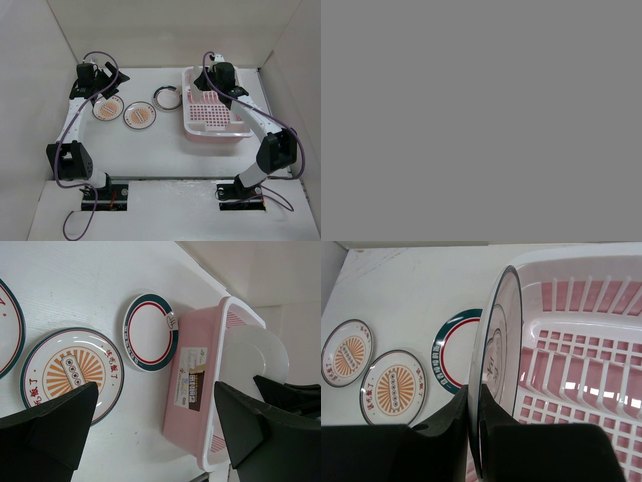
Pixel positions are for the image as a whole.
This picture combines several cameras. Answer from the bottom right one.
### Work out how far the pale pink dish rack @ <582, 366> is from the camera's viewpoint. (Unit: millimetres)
309 mm

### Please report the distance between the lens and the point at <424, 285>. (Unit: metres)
0.480 m

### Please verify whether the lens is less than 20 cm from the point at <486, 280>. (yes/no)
No

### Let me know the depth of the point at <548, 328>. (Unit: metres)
0.342 m

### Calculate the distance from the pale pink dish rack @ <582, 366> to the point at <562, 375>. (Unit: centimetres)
3.3 cm

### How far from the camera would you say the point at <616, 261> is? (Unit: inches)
8.1 in

